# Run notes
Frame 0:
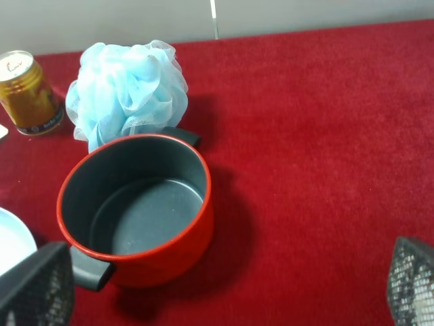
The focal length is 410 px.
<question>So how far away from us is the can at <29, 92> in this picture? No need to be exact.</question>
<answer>0.50 metres</answer>
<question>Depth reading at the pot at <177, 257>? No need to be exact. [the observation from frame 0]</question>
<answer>0.36 metres</answer>
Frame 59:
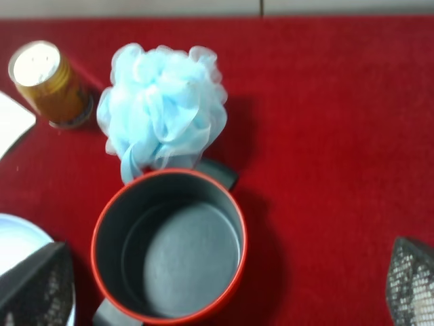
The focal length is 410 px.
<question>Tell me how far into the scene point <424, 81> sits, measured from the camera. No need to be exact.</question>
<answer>0.50 metres</answer>
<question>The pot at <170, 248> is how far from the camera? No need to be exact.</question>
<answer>0.44 metres</answer>
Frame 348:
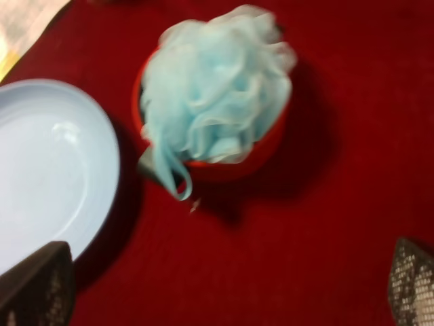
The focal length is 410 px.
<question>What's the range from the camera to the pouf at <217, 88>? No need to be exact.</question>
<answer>0.31 metres</answer>
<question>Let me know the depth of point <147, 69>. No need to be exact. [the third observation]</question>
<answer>0.36 metres</answer>
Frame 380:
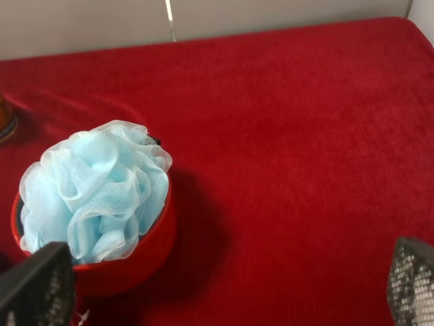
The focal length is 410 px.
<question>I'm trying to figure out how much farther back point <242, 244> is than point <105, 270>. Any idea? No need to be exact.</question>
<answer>0.07 metres</answer>
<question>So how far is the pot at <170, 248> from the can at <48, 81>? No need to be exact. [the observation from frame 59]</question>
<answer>0.23 metres</answer>
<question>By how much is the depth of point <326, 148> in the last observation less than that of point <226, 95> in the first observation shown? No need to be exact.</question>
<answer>0.08 metres</answer>
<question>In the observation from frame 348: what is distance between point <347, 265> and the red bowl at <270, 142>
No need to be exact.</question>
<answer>0.13 metres</answer>
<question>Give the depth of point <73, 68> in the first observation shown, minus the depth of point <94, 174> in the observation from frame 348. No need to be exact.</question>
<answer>0.21 metres</answer>
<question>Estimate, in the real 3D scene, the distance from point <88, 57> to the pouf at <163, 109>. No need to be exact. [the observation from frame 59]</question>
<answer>0.23 metres</answer>
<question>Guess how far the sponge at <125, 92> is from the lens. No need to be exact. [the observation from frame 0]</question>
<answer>0.44 metres</answer>
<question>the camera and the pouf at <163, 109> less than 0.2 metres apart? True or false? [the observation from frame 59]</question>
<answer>False</answer>
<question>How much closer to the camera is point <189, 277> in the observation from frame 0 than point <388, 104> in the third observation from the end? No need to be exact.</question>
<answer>0.10 metres</answer>
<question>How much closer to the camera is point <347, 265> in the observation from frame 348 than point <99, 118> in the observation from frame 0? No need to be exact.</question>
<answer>0.08 metres</answer>
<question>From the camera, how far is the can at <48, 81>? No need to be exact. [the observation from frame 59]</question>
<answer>0.45 metres</answer>
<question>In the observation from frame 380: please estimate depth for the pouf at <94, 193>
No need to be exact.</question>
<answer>0.32 metres</answer>
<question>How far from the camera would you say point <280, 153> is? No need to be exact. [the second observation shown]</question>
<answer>0.48 metres</answer>
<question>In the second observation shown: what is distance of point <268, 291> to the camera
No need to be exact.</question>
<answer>0.41 metres</answer>
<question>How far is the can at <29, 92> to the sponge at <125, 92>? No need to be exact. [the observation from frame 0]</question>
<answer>0.15 metres</answer>
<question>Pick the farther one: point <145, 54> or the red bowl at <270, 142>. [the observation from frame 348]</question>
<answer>Point <145, 54></answer>
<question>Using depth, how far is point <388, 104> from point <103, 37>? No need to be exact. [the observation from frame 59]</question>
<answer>0.39 metres</answer>
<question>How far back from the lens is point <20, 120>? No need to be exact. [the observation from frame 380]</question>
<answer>0.56 metres</answer>
